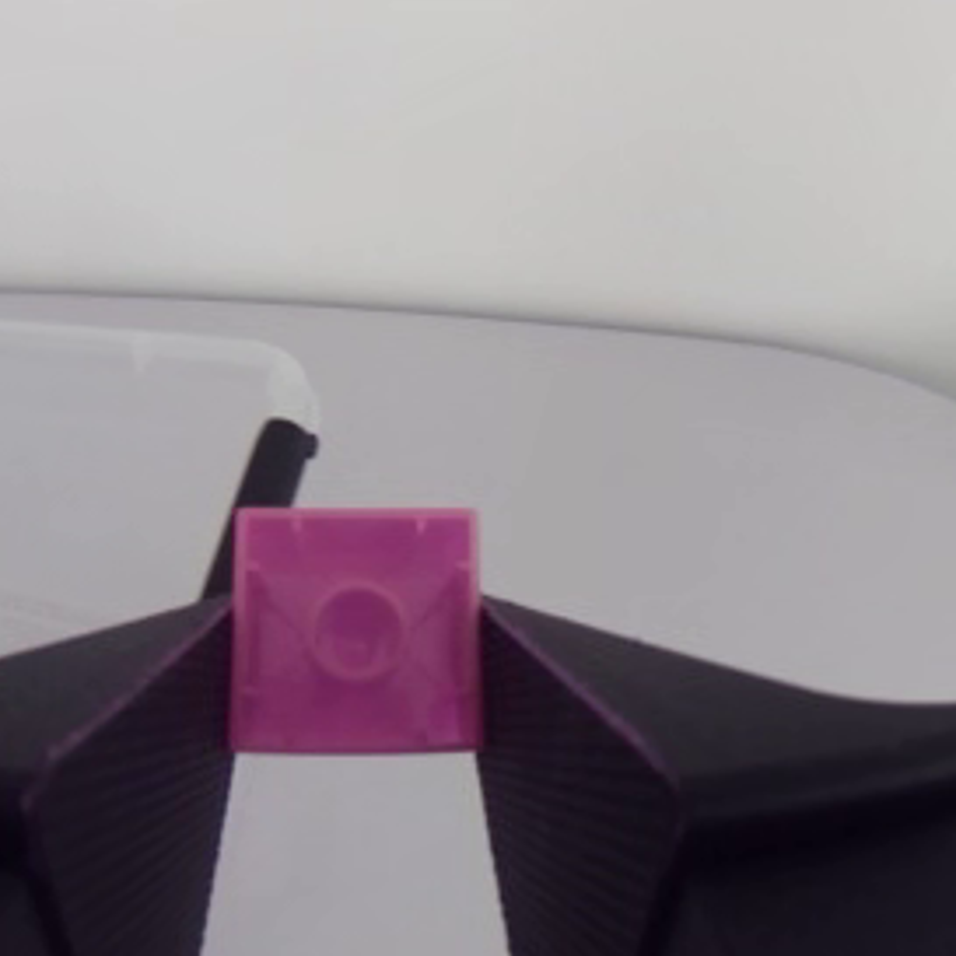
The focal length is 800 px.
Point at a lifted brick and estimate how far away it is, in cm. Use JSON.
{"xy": [355, 604], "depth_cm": 9.7}
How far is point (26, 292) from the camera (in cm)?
63.4
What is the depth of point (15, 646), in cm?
38.7
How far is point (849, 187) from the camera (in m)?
0.483
